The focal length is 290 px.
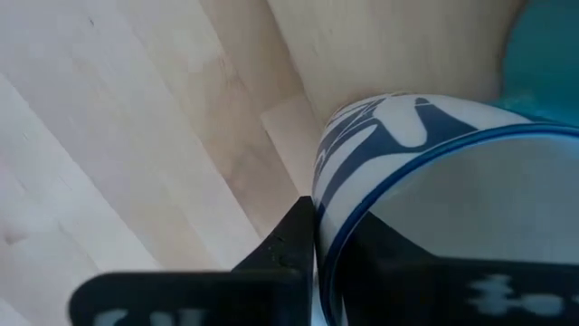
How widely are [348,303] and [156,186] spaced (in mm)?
194

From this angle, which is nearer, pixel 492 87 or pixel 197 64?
pixel 492 87

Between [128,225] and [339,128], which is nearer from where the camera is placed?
[339,128]

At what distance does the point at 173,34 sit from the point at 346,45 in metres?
0.114

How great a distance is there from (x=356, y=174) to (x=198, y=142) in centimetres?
16.3

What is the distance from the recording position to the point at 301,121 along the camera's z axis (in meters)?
0.217

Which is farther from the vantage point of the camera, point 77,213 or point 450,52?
point 77,213

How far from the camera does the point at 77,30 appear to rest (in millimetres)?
187

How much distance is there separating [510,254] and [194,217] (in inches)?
8.20

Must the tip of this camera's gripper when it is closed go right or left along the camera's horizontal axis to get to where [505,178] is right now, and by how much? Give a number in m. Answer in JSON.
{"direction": "right", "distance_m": 0.074}

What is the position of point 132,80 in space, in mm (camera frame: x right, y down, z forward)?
(-107, -58, 200)

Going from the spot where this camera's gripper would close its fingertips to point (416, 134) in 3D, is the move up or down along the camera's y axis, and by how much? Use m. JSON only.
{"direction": "up", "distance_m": 0.027}

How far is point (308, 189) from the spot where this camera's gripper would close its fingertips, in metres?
0.129

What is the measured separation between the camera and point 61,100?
203mm

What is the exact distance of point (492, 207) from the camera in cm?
11.9

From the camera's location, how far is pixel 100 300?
0.117ft

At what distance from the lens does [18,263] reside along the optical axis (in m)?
0.249

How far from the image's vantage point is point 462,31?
158mm

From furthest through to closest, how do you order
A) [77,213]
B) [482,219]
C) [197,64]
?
[77,213]
[197,64]
[482,219]

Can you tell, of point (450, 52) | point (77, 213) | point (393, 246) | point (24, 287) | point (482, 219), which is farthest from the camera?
point (24, 287)

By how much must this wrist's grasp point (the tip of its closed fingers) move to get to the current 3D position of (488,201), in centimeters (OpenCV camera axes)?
(7.1, -0.3, 1.1)

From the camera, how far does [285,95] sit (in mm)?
209

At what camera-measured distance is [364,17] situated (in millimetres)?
154

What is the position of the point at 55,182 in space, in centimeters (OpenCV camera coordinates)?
(-18.0, 1.4, 22.4)

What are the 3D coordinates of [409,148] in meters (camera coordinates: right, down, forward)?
(0.031, -0.004, 0.077)

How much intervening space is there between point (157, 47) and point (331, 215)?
6.89 inches

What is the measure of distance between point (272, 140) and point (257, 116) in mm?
22
